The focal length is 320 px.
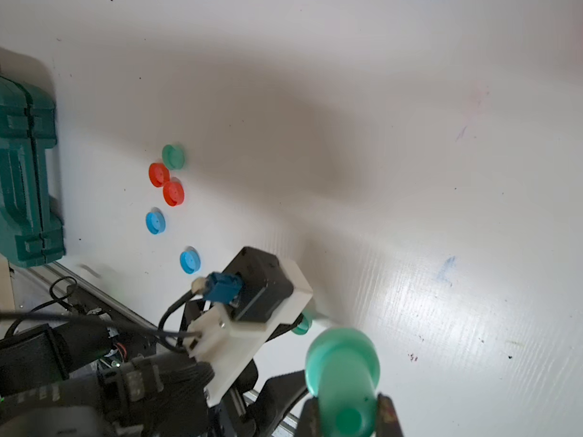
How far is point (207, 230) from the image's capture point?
1.236 ft

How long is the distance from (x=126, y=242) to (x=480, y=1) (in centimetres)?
45.8

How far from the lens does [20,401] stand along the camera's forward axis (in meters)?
0.174

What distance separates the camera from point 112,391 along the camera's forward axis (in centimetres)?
21.4

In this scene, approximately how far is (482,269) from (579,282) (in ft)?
0.204

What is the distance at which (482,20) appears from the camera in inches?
7.85

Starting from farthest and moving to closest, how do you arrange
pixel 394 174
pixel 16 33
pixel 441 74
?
pixel 16 33
pixel 394 174
pixel 441 74

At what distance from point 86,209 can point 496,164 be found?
0.517 metres

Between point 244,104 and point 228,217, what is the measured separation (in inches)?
4.26

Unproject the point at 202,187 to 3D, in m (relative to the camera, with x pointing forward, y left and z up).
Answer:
(0.369, 0.091, 0.030)

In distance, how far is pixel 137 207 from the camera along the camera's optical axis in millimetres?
438

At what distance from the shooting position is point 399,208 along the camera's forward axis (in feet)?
0.820

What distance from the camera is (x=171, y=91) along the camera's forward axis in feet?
1.210

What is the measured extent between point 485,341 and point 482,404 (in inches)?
2.14

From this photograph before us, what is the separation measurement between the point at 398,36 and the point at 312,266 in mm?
192

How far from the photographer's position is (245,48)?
12.10 inches

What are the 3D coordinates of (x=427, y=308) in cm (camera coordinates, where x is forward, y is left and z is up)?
(24.9, -11.5, -7.0)

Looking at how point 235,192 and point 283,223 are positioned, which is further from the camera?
point 235,192

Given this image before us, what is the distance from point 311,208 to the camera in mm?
297

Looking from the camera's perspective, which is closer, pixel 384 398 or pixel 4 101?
pixel 384 398

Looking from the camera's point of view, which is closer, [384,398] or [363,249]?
[384,398]

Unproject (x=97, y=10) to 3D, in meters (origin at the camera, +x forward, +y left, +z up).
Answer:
(0.410, 0.206, 0.211)

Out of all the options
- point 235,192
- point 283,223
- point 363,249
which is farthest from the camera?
point 235,192
